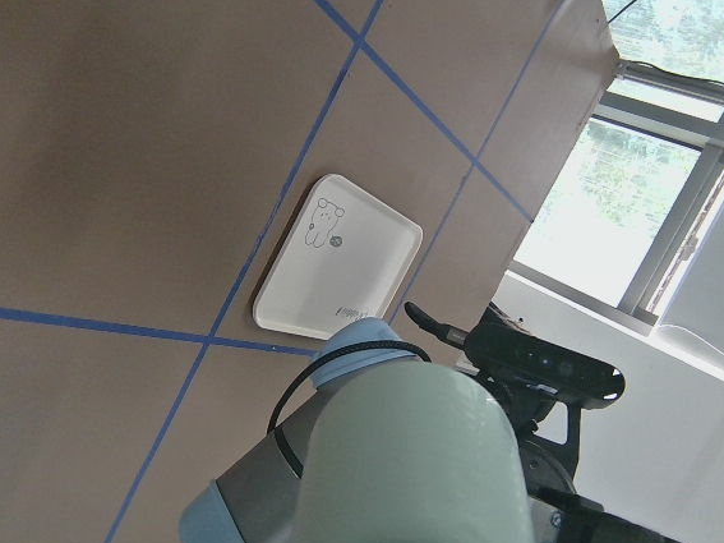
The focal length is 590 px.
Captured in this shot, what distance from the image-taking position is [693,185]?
2.355m

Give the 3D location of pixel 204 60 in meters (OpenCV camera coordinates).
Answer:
(-0.145, -0.195, 0.556)

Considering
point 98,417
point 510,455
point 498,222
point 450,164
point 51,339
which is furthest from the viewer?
point 498,222

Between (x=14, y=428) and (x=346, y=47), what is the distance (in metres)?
0.530

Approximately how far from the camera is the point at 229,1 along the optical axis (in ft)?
1.802

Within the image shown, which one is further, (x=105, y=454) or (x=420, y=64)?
(x=420, y=64)

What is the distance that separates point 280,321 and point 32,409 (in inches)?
12.62

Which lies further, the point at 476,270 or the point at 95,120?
the point at 476,270

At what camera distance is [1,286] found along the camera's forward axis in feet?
1.654

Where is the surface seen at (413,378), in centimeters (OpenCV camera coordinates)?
(1.6, 3.3, 18.1)

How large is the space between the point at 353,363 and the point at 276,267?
315mm

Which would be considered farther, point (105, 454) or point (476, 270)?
point (476, 270)

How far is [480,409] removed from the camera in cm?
17.7

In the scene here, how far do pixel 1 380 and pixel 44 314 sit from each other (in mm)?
71

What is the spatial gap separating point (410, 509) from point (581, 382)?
0.243 metres

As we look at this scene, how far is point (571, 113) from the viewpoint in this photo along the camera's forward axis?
1250mm

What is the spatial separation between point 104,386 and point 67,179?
0.239 meters

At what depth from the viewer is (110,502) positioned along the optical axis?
2.356 feet

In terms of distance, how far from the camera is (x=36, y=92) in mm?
459

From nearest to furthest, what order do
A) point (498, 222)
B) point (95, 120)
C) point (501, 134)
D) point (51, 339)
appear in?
point (95, 120) < point (51, 339) < point (501, 134) < point (498, 222)

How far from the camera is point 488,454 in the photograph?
0.518 ft

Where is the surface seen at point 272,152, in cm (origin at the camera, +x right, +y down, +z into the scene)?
(-10.0, -13.3, 66.8)

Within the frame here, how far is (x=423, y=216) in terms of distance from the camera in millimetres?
980
